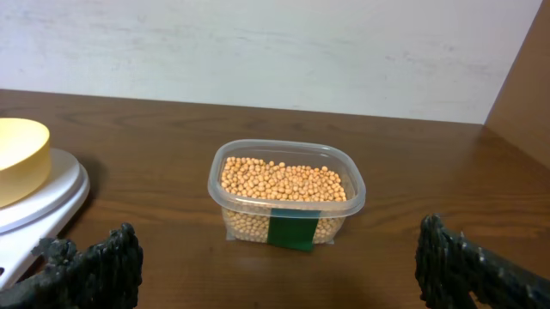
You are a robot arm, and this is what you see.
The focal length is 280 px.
If a printed copy of the photo were rotated by 180 degrees twice, where would the white scale at pixel column 35, row 218 be, right or left?

left

Which half of the photo should I crop off to remove the part of the white scale at pixel column 35, row 218, left or right?

left

